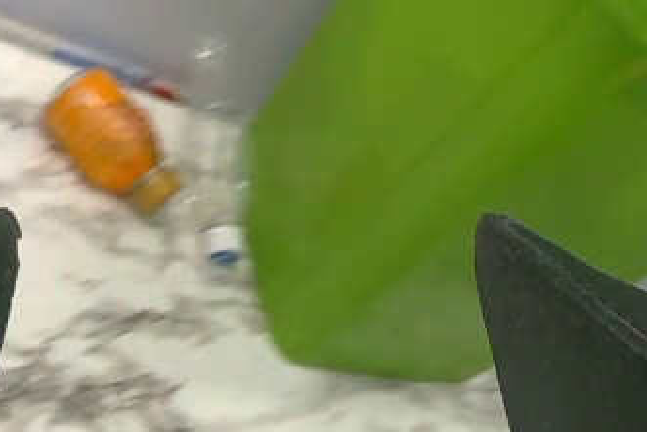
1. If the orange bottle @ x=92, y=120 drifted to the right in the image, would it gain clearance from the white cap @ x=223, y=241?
No
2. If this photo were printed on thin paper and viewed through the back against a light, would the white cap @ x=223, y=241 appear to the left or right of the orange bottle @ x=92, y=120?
Left
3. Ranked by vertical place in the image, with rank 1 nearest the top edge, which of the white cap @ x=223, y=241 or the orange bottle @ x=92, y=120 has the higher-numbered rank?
The white cap
